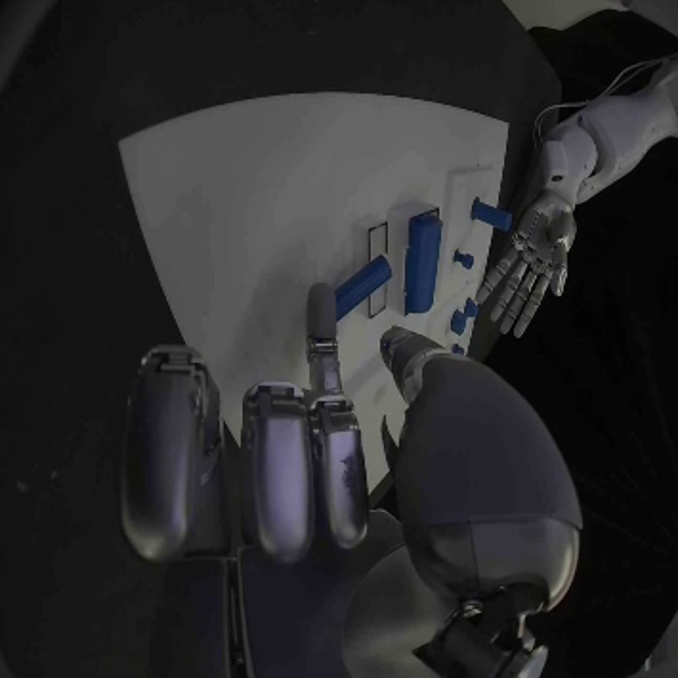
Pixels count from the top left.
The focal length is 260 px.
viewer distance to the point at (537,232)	12 inches
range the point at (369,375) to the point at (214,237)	6 inches
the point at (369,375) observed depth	9 inches
